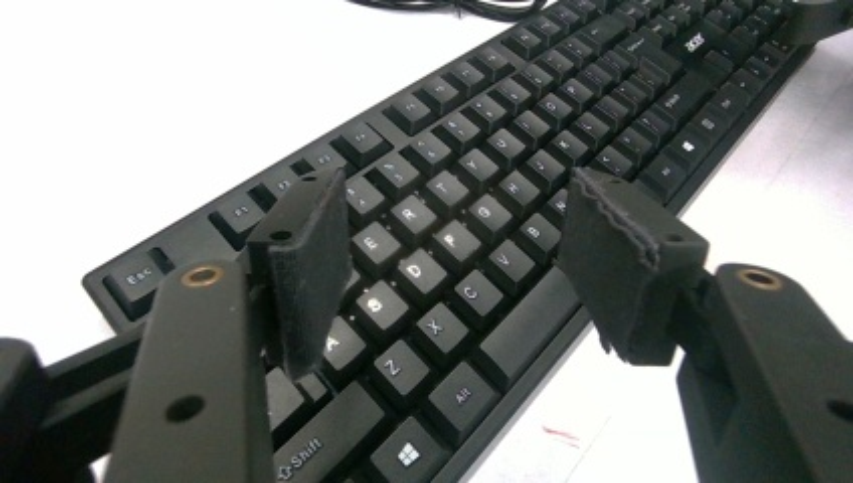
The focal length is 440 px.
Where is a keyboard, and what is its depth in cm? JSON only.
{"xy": [622, 87], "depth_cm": 22.1}
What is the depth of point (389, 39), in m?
0.252
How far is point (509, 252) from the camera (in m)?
0.163
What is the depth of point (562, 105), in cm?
20.7
